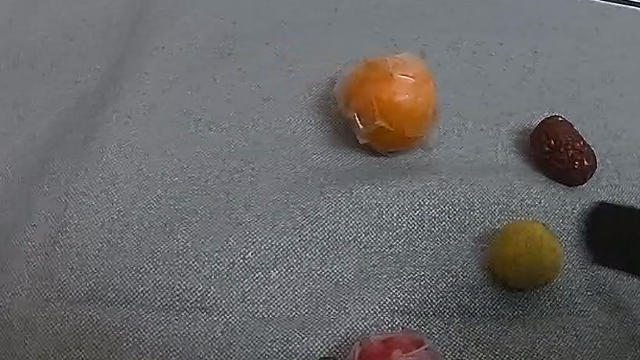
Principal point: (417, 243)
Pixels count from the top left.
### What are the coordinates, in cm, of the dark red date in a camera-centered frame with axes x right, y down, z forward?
[7.2, -3.4, 24.3]

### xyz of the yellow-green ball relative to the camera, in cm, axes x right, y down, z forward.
[4.6, 0.9, 20.7]

